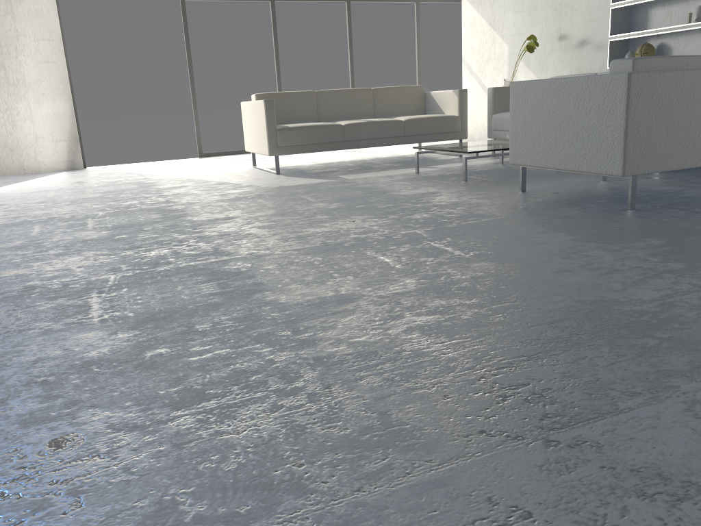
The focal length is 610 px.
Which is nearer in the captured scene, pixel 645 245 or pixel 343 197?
pixel 645 245

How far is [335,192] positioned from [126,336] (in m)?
2.36

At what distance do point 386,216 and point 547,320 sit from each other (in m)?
1.49

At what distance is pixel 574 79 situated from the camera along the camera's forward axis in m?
2.82

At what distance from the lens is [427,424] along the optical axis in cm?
103

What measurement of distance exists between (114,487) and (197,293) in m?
0.98

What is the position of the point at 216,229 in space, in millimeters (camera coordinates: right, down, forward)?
(-624, -158, 2830)

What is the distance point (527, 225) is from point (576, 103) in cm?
73

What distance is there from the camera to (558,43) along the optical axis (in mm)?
5616

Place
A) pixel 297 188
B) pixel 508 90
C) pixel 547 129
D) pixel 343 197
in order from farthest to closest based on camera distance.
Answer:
pixel 508 90 > pixel 297 188 > pixel 343 197 > pixel 547 129

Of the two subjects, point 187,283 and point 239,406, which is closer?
point 239,406

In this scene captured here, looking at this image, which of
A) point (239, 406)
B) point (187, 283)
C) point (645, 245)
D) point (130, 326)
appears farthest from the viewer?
point (645, 245)

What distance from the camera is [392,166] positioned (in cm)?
507

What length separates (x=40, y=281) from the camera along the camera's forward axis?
2.09 m

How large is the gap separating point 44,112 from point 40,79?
0.32 metres

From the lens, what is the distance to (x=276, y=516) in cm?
83

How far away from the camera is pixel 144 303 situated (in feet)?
5.87

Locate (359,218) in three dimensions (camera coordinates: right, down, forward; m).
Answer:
(0.04, -0.21, 2.90)

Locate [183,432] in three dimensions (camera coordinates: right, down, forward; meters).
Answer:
(-0.29, 0.29, 1.06)

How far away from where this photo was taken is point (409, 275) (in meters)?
1.91

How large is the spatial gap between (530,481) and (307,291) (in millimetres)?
1043

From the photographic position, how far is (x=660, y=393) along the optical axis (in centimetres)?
109

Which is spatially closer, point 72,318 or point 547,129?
point 72,318
